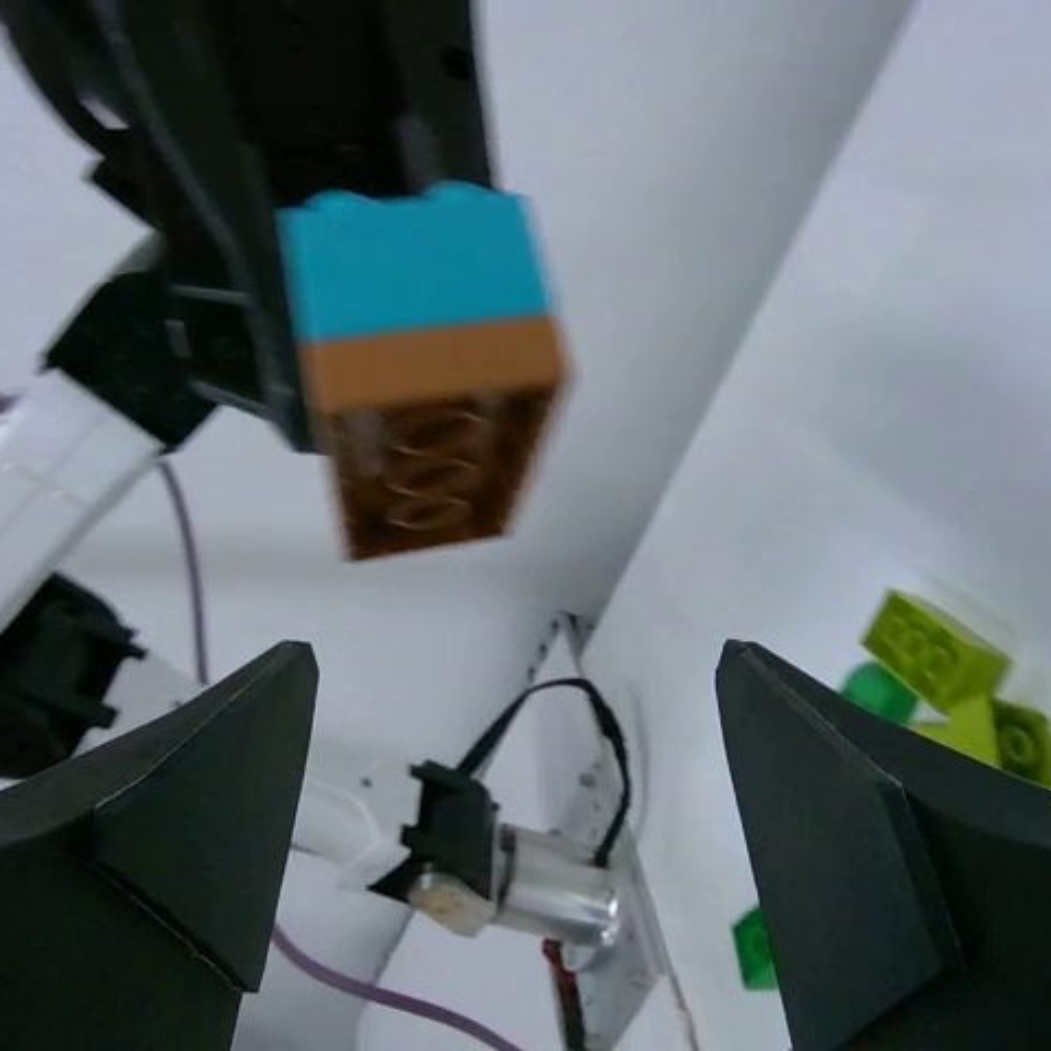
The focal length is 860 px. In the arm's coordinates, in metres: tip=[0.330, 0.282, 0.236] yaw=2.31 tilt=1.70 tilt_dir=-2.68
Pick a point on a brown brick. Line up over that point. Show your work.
Brown brick: at (432, 449)
Spot straight below the gripper: right of the picture
Error right in the picture ≈ 0.034 m, after correcting for the viewing angle (in raw pixels, the point is left of the landing spot)
Error up in the picture ≈ -0.007 m
Picture right, in the arm's axes = (cos(yaw), sin(yaw)) = (cos(2.31), sin(2.31)) = (-0.674, 0.739)
Picture up, in the arm's axes = (-sin(yaw), cos(yaw)) = (-0.739, -0.674)
Move = error right × picture right + error up × picture up = 0.034 × (-0.674, 0.739) + (-0.007) × (-0.739, -0.674) = (-0.018, 0.030) m
New position = tip + move = (0.330, 0.282) + (-0.018, 0.030) = (0.312, 0.312) m
Length of the move = √((-0.018)² + 0.030²) = 0.035 m
Lined up before the move (within 0.02 m)? 0.035 ≥ 0.02, so no
